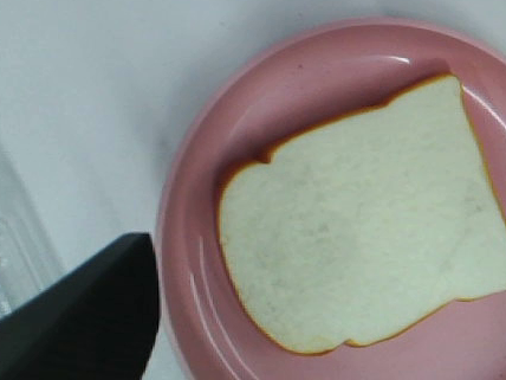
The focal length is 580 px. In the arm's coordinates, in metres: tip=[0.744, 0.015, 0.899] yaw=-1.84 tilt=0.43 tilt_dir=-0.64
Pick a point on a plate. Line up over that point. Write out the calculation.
Plate: at (461, 368)
Where the gripper would land: (279, 199)
Error right in the image: about 0.094 m
Error up in the image: about -0.085 m
Image right, in the arm's axes = (cos(yaw), sin(yaw)) = (cos(-1.84), sin(-1.84)) = (-0.266, -0.964)
Image up, in the arm's axes = (-sin(yaw), cos(yaw)) = (0.964, -0.266)
Move = error right * image right + error up * image up = 0.094 * (-0.266, -0.964) + (-0.085) * (0.964, -0.266) = (-0.107, -0.068) m
New position = tip + move = (0.744, 0.015) + (-0.107, -0.068) = (0.637, -0.053) m
Length of the move = sqrt((-0.107)^2 + (-0.068)^2) = 0.127 m
Already lined up (within 0.02 m)? 0.127 >= 0.02, so no
